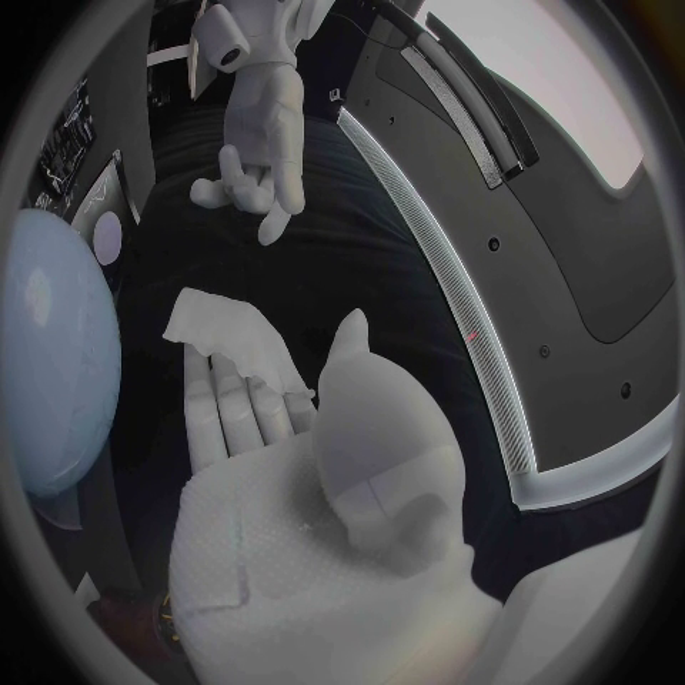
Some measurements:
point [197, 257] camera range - 63.8 centimeters
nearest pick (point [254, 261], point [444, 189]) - Point [254, 261]
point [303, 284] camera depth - 81.0 centimeters
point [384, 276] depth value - 106.1 centimeters
